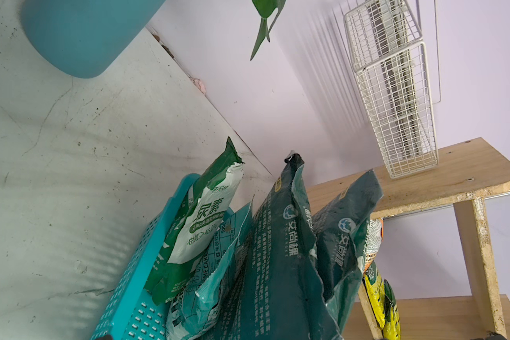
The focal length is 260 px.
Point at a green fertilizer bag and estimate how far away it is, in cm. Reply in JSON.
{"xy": [198, 219], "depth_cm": 28.3}
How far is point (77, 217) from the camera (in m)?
0.315
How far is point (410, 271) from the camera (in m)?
0.834
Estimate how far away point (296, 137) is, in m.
0.688
